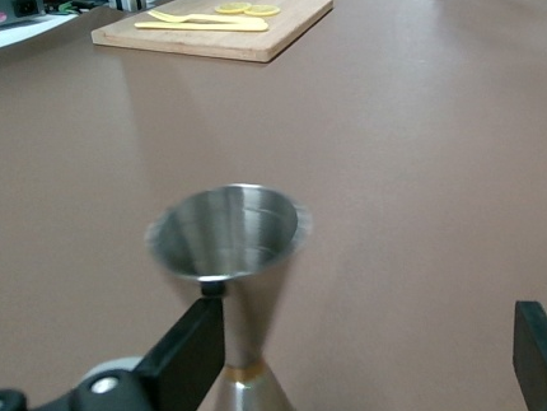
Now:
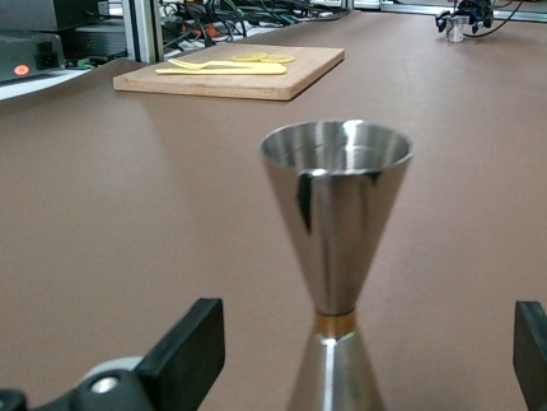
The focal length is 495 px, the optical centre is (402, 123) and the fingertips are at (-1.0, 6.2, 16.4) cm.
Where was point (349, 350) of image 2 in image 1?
[254, 395]
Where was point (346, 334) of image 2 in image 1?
[253, 381]
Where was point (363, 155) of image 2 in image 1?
[269, 222]
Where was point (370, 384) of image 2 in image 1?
out of view
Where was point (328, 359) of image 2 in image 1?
[238, 400]
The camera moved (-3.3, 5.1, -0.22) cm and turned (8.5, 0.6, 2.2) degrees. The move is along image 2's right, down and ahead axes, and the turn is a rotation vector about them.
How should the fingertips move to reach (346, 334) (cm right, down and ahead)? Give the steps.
In image 1: (253, 381)
Lens distortion: small
With the camera's turn undone = (253, 381) rotated by (-8.5, -0.6, -2.2) degrees = (245, 491)
Disparity in y = 491 - 334 = 157 px
Pixels from centre = 491 - 123 = 368 px
Depth = (focal length × move down - pixels from centre × move ahead) / disparity = (495 × 5.1 - 368 × (-0.22)) / 157 = (2524.5 - (-80.96)) / 157 = 2605.46 / 157 = 16.6 cm
Right of the camera = (x - centre x) × depth / focal length = (346 - 402) × 16.6 / 495 = -1.9 cm
Down from the camera = (y - centre y) × depth / focal length = (334 - 123) × 16.6 / 495 = 7.1 cm
From the fingertips = (right, down, depth) - fingertips = (-1.9, 7.1, 16.6) - (-1.0, 6.2, 16.4) = (-0.9, 0.9, 0.2) cm
Would the fingertips close on that exact spot? yes
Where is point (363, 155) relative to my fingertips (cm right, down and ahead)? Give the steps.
In image 1: (269, 222)
Lens distortion: small
With the camera's turn undone = (269, 222) rotated by (-8.5, -0.6, -2.2) degrees = (263, 307)
Disparity in y = 307 - 155 = 152 px
Pixels from centre = 307 - 123 = 184 px
Depth = (focal length × move down - pixels from centre × move ahead) / disparity = (495 × 5.1 - 184 × (-0.22)) / 152 = (2524.5 - (-40.48)) / 152 = 2564.98 / 152 = 16.9 cm
Right of the camera = (x - centre x) × depth / focal length = (363 - 402) × 16.9 / 495 = -1.3 cm
Down from the camera = (y - centre y) × depth / focal length = (155 - 123) × 16.9 / 495 = 1.1 cm
From the fingertips = (right, down, depth) - fingertips = (-1.3, 1.1, 16.9) - (-1.0, 6.2, 16.4) = (-0.3, -5.1, 0.5) cm
Would the fingertips close on that exact spot? no
